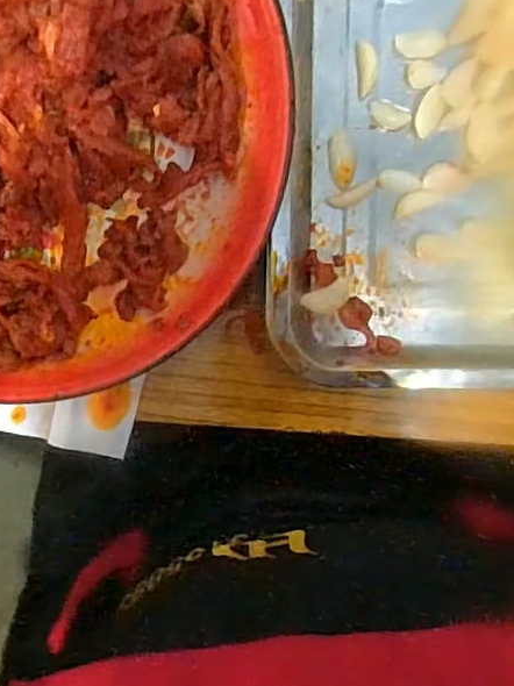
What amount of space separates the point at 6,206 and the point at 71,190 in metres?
0.04

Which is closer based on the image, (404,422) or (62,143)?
(62,143)

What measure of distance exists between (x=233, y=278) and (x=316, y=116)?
98 millimetres

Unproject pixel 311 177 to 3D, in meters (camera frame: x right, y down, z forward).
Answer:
(0.028, -0.088, 0.357)

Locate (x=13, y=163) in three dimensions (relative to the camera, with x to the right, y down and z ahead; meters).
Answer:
(-0.122, -0.088, 0.318)

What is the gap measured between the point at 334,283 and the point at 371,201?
4.8 cm

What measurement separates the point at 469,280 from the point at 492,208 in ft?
0.13

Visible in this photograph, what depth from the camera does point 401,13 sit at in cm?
34.9

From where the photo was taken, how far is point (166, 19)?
0.33 metres

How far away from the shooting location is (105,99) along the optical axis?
0.33 meters

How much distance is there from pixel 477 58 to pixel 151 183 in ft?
0.59

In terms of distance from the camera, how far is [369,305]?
0.37 meters

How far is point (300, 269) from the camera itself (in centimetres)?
36.0

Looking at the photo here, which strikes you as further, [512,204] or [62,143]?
[512,204]

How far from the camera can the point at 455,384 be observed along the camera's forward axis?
1.218ft

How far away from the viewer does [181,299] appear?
0.35 meters

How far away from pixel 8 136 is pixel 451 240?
9.31 inches

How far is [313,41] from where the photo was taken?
350mm

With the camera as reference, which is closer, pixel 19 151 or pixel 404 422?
pixel 19 151

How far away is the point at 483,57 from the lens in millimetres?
346

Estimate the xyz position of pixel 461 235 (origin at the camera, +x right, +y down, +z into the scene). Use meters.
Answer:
(0.110, -0.057, 0.363)
